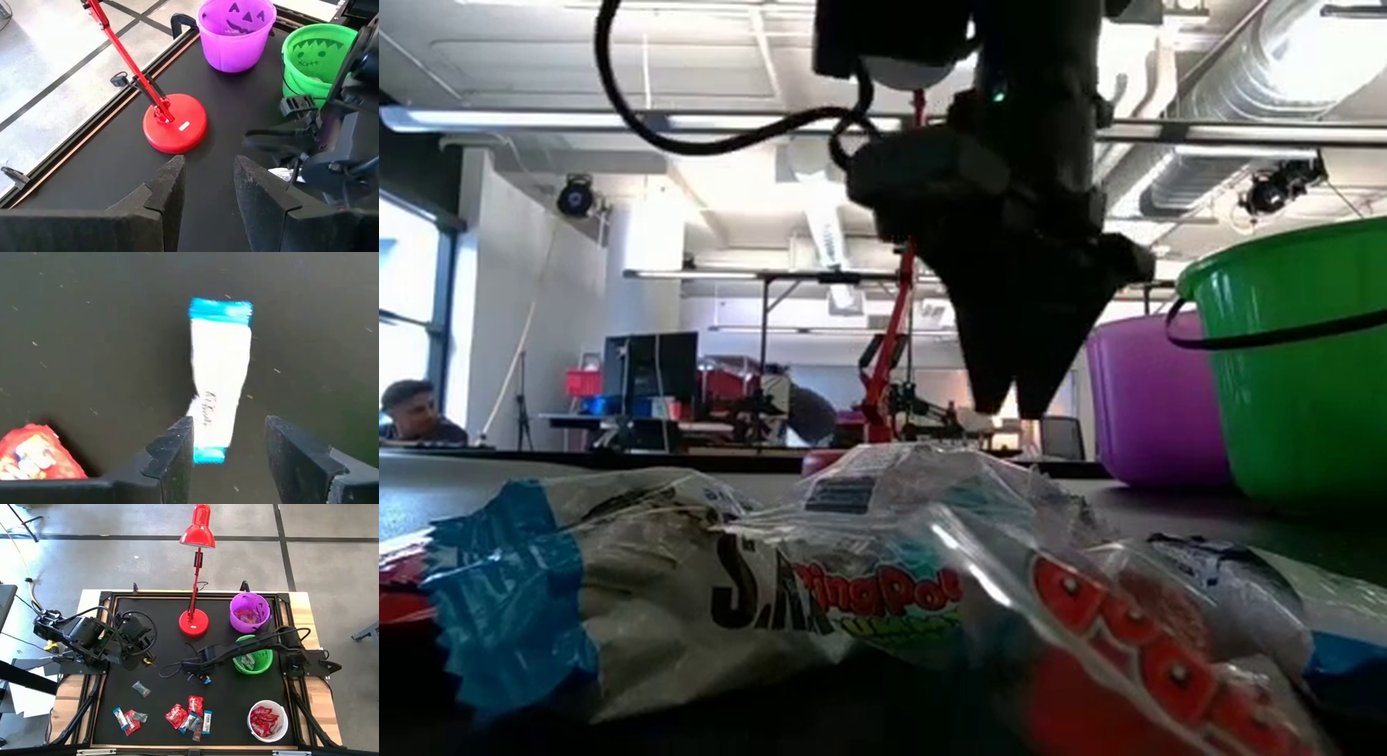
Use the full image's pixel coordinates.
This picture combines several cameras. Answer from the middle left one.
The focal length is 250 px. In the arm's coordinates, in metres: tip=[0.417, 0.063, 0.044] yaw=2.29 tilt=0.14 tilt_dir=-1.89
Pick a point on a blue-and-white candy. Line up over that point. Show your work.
Blue-and-white candy: at (220, 375)
Where the gripper would land: (232, 403)
Offset right in the picture ≈ -0.007 m
Offset up in the picture ≈ 0.015 m
Picture right, in the arm's axes = (cos(yaw), sin(yaw)) = (cos(2.29), sin(2.29)) = (-0.659, 0.752)
Picture up, in the arm's axes = (-sin(yaw), cos(yaw)) = (-0.752, -0.659)
Move = offset right × picture right + offset up × picture up = -0.007 × (-0.659, 0.752) + 0.015 × (-0.752, -0.659) = (-0.007, -0.015) m
New position = tip + move = (0.417, 0.063) + (-0.007, -0.015) = (0.410, 0.048) m
Distance to move = √((-0.007)² + (-0.015)²) = 0.017 m
Lined up before moving (within 0.02 m)? 0.017 < 0.02, so yes
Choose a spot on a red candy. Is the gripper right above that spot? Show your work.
Red candy: at (24, 454)
Where the gripper would land: (232, 403)
Offset right in the picture ≈ -0.127 m
Offset up in the picture ≈ -0.037 m
Picture right, in the arm's axes = (cos(yaw), sin(yaw)) = (cos(2.29), sin(2.29)) = (-0.659, 0.752)
Picture up, in the arm's axes = (-sin(yaw), cos(yaw)) = (-0.752, -0.659)
Move = offset right × picture right + offset up × picture up = -0.127 × (-0.659, 0.752) + (-0.037) × (-0.752, -0.659) = (0.112, -0.071) m
New position = tip + move = (0.417, 0.063) + (0.112, -0.071) = (0.529, -0.008) m
Distance to move = √(0.112² + (-0.071)²) = 0.133 m
Lined up (within 0.02 m)? 0.133 ≥ 0.02, so no
